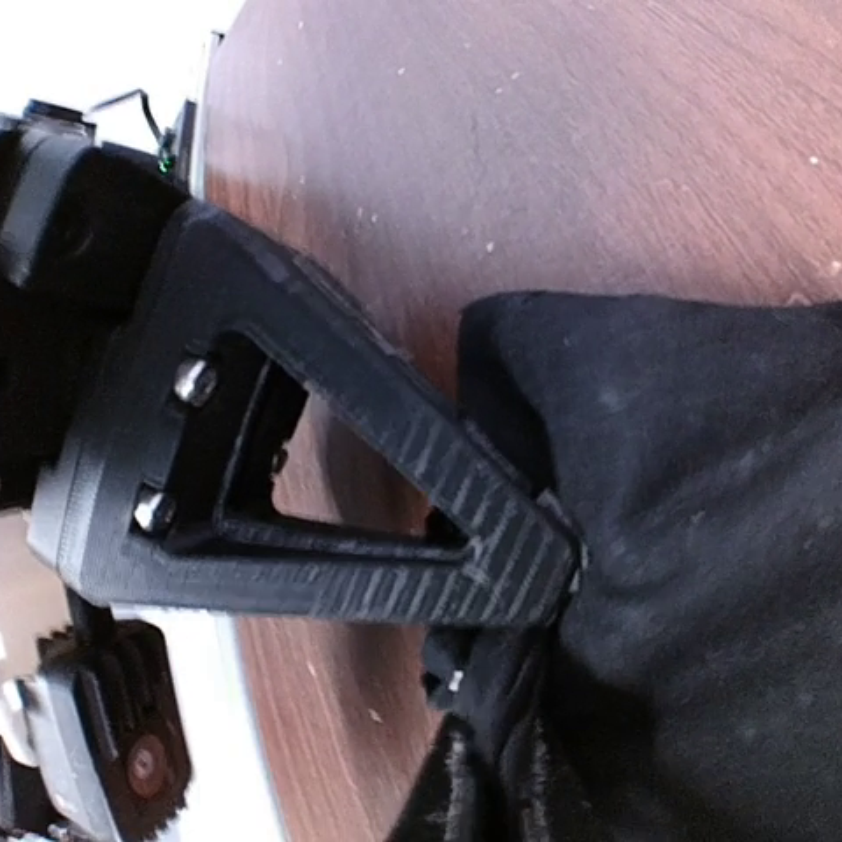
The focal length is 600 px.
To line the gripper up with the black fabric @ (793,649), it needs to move 36 millimeters right.
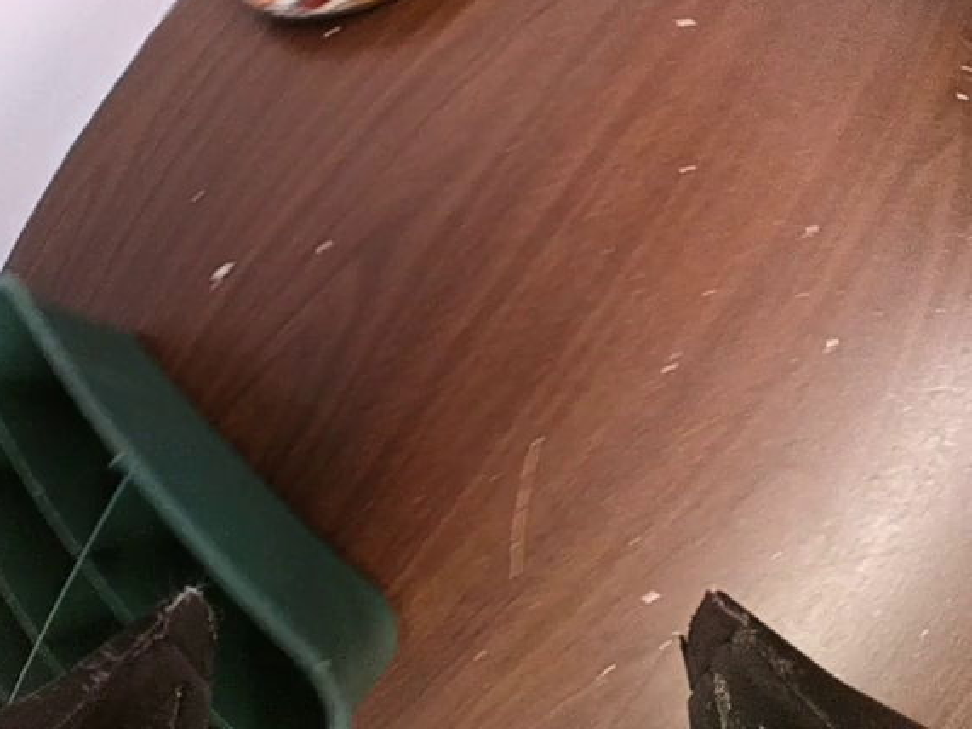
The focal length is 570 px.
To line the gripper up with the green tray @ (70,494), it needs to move 162 millimeters left.
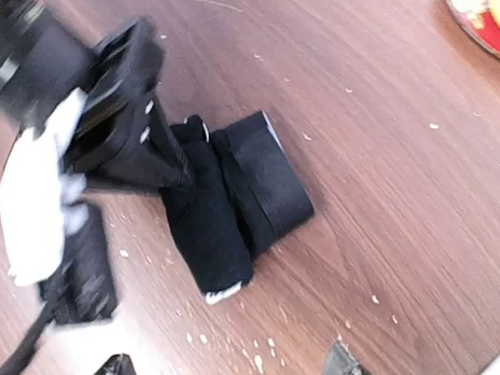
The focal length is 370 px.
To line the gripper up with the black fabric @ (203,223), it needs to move 15 millimeters left.
